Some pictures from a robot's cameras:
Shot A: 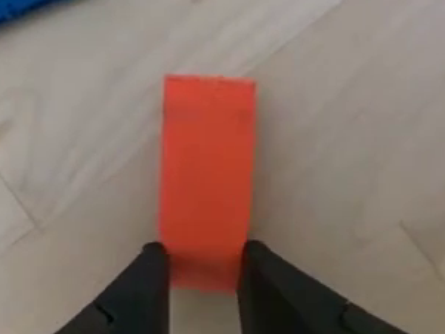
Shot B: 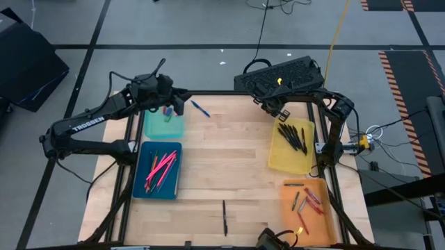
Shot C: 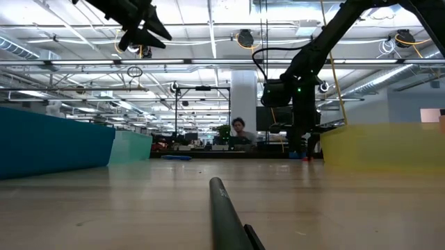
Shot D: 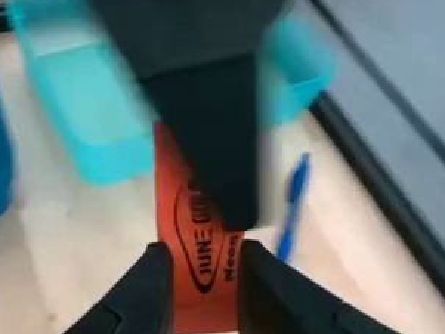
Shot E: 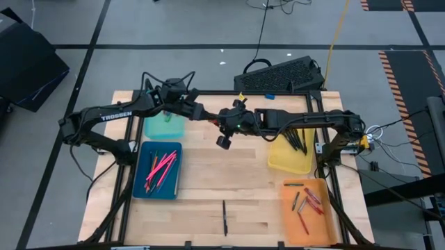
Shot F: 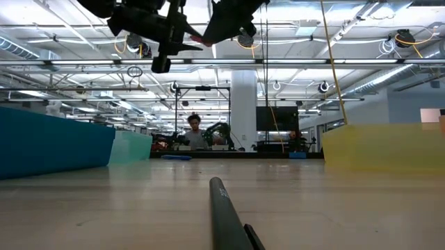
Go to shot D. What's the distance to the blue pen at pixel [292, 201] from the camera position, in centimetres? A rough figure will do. ~43cm
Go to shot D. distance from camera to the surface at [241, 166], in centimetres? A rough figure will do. ~10cm
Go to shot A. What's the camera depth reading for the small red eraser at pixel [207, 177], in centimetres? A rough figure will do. ~9cm
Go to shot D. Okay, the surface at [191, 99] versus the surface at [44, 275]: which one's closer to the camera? the surface at [191, 99]
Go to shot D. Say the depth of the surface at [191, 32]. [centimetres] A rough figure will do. ~9cm
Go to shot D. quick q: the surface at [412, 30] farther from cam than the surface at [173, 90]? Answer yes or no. yes
